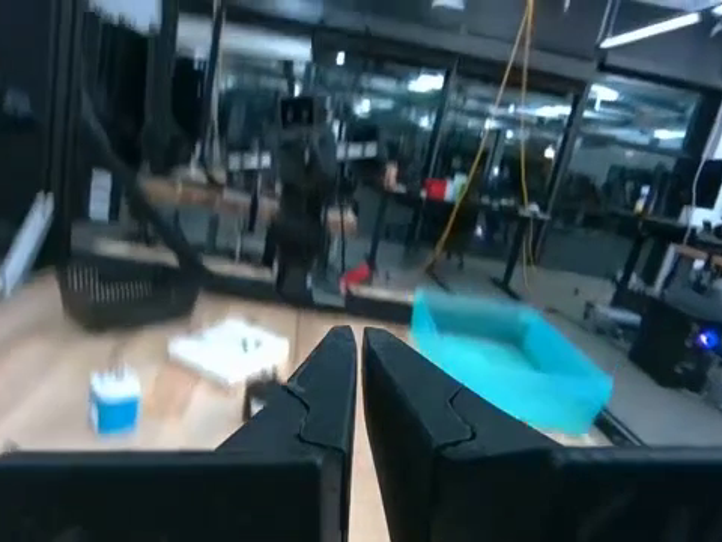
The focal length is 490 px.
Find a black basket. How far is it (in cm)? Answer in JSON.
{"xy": [134, 306], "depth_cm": 57.5}
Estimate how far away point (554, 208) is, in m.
4.447
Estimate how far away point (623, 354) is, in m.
3.399
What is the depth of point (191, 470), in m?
0.036
